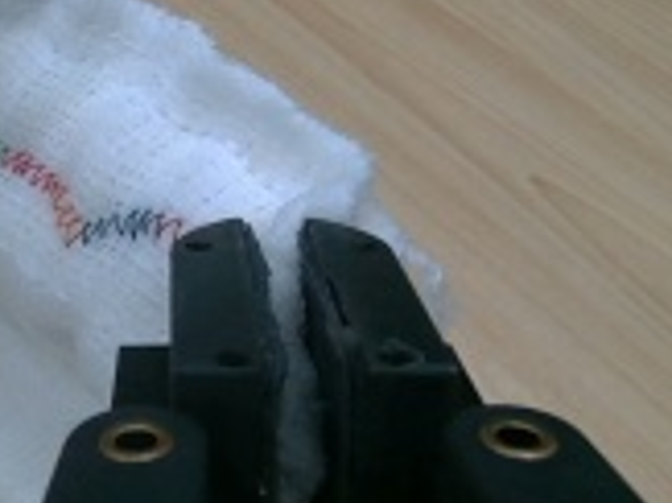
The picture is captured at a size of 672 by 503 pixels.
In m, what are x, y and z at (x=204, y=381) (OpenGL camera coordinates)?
(-0.011, -0.010, -0.071)

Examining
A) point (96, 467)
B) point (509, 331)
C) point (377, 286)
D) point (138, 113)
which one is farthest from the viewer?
point (509, 331)

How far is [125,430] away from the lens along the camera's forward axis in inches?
2.64

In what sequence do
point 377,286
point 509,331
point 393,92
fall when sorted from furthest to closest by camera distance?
1. point 393,92
2. point 509,331
3. point 377,286

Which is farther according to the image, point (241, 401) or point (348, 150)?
point (348, 150)

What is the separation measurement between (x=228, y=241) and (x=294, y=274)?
1.1 cm

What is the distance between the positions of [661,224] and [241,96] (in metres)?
0.188

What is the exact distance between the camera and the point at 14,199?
109 mm

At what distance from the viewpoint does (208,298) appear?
0.081 m

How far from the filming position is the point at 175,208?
3.93 inches

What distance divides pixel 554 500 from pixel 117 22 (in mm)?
83

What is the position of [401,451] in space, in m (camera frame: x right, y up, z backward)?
(0.005, -0.016, -0.076)

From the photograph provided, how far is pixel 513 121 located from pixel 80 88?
0.642ft

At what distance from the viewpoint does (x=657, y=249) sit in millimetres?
263

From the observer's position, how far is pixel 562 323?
0.794ft

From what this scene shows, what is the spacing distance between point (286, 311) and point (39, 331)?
0.119 feet

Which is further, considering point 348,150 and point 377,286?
point 348,150

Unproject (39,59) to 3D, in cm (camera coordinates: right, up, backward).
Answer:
(-4.0, 2.6, -11.6)

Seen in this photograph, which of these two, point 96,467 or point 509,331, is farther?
point 509,331

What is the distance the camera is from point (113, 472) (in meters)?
0.062

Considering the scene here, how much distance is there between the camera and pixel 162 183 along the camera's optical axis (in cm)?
10.2

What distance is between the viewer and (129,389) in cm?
7.8

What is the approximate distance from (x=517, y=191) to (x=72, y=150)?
18.2 cm
